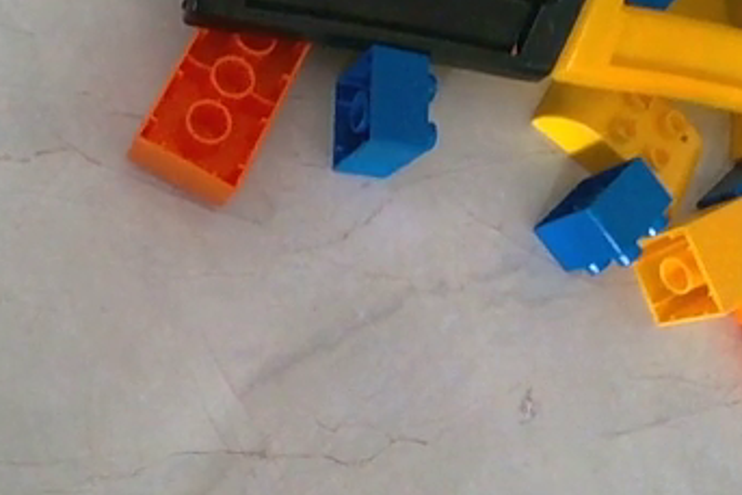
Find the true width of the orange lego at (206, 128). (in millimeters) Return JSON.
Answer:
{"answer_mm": 30}
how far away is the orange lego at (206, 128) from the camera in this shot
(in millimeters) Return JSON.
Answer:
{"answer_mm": 244}
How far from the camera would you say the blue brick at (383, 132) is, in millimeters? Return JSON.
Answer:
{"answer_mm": 248}
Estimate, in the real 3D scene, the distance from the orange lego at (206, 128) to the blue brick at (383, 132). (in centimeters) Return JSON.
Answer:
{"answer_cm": 5.1}
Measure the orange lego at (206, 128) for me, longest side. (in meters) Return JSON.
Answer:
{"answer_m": 0.051}
